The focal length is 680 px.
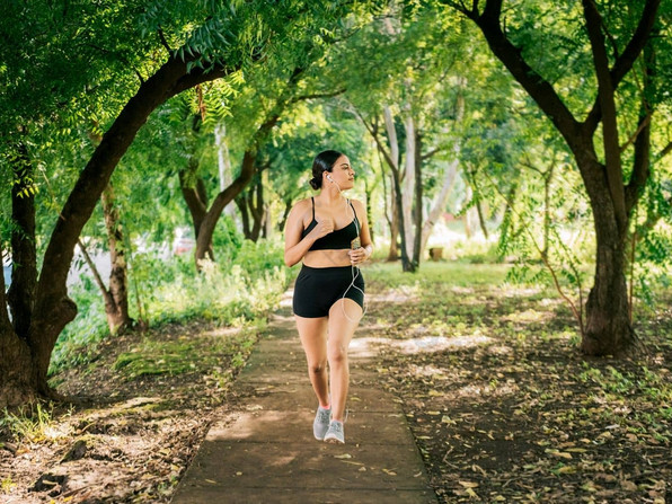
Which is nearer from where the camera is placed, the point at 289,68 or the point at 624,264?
the point at 289,68

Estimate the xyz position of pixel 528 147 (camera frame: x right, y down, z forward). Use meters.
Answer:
(6.16, -3.36, 21.51)

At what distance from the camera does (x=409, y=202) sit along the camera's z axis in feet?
70.5

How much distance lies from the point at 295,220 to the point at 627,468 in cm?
282

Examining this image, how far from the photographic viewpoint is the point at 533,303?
43.3 ft

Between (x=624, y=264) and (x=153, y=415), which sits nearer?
(x=153, y=415)

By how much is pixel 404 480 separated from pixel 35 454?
2.65 m

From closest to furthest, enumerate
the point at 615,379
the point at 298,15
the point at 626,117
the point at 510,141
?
the point at 298,15 → the point at 615,379 → the point at 626,117 → the point at 510,141

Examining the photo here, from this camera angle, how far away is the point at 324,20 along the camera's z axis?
4.60 m

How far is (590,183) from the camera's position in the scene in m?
7.69

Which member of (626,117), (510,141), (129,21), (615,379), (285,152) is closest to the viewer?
(129,21)

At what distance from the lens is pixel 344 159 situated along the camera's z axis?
476 cm

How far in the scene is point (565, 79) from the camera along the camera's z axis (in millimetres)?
11408

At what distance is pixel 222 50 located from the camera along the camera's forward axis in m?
4.21

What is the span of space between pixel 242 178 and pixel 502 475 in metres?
11.6

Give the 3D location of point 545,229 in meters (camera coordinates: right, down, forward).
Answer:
(2.71, -0.29, 8.70)

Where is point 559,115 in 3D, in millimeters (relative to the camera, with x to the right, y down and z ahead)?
(2594, -1581, 7773)

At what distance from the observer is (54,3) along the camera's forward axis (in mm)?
5378

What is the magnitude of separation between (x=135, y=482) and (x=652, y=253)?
6.89 m

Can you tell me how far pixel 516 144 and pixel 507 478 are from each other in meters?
16.1

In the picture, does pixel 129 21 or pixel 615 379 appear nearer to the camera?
pixel 129 21

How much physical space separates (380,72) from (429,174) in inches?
831

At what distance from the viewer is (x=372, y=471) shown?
4476mm
